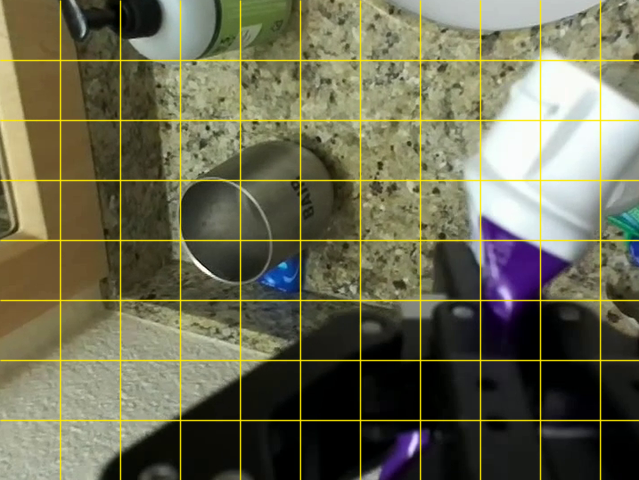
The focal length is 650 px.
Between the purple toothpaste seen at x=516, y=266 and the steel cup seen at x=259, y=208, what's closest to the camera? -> purple toothpaste
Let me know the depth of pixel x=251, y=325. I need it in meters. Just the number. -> 0.533
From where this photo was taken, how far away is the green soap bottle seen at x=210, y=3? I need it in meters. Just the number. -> 0.392
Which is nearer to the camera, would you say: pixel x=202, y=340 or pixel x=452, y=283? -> pixel x=452, y=283
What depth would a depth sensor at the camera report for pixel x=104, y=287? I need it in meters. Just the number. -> 0.581
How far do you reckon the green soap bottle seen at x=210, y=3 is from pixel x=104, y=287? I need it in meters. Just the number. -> 0.288
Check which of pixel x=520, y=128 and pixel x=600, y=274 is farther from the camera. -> pixel x=600, y=274
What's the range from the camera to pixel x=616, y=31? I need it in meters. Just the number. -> 0.389
